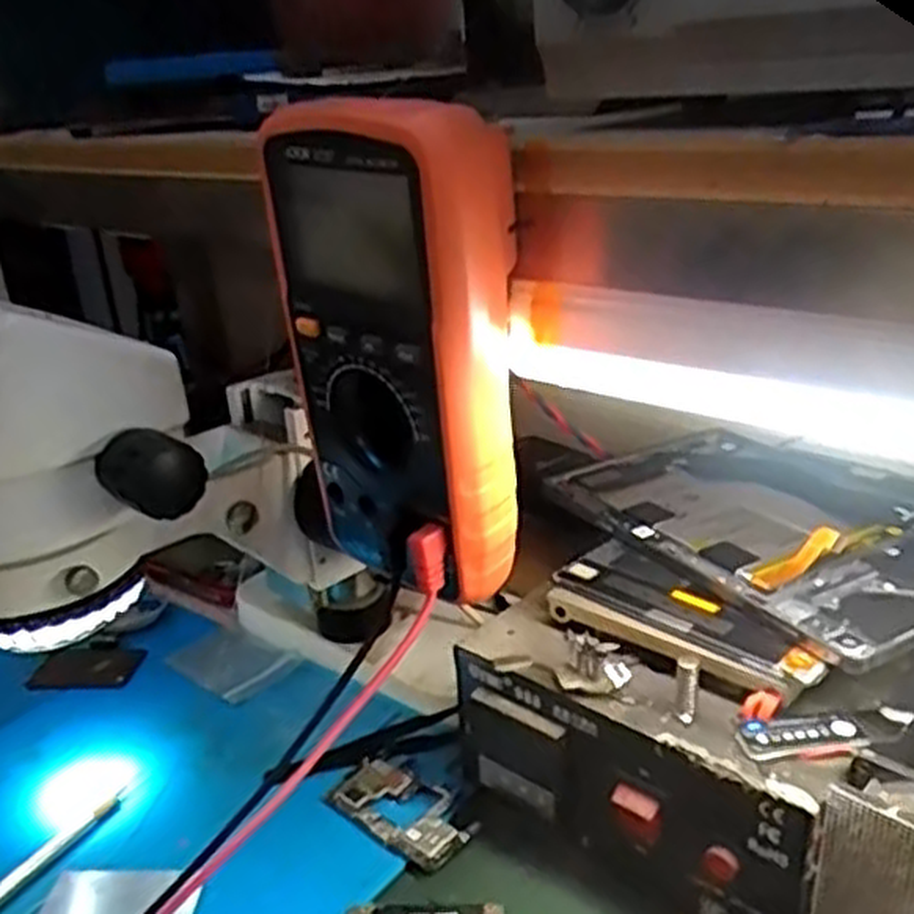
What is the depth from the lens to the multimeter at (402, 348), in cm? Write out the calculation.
Edge pixels: (405, 99), (447, 597)
Physical span across the line of sight ~ 18.4 cm
Span in the image = sqrt((447 - 405)**2 + (597 - 99)**2) = 500 px
Focal length ~ 950 px
Distance = focal length * physical span / span in the image = 950 * 18.4 / 500 = 35.0 cm
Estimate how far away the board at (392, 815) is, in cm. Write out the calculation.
Edge pixels: (352, 770), (459, 852)
Physical span across the line of sight ~ 6.3 cm
Span in the image = sqrt((459 - 352)**2 + (852 - 770)**2) = 135 px
Distance = focal length * physical span / span in the image = 950 * 6.3 / 135 = 44.3 cm
